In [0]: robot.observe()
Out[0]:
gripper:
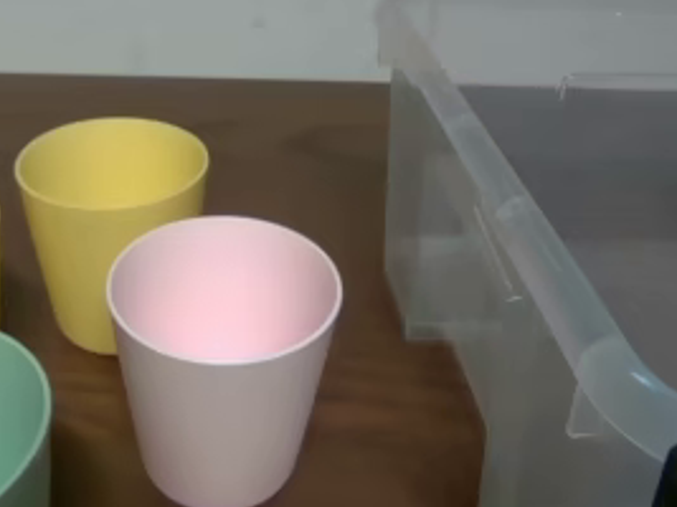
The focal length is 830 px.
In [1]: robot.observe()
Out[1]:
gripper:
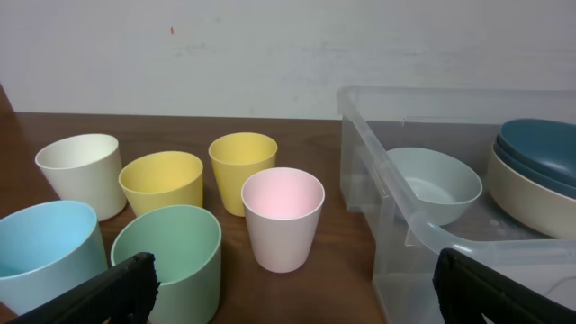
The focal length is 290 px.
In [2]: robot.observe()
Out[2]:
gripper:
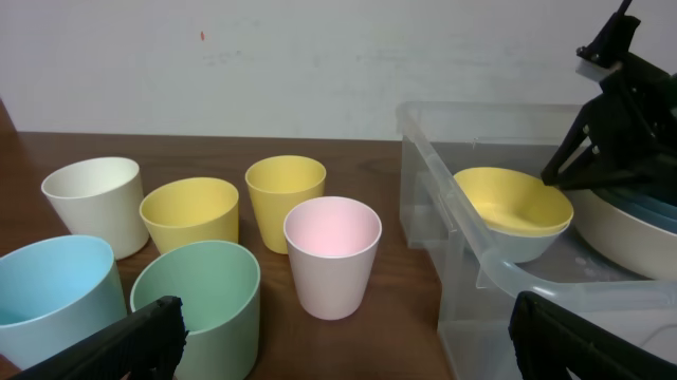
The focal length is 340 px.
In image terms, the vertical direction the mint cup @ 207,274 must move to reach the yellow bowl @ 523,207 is up.
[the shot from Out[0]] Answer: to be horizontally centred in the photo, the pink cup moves right.
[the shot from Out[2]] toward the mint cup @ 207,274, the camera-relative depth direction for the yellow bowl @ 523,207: closer
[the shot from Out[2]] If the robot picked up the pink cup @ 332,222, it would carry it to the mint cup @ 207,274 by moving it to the left in the frame.
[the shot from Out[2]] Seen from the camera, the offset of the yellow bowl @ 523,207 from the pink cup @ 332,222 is 8.2 inches right, 0.4 inches up and 2.8 inches forward.
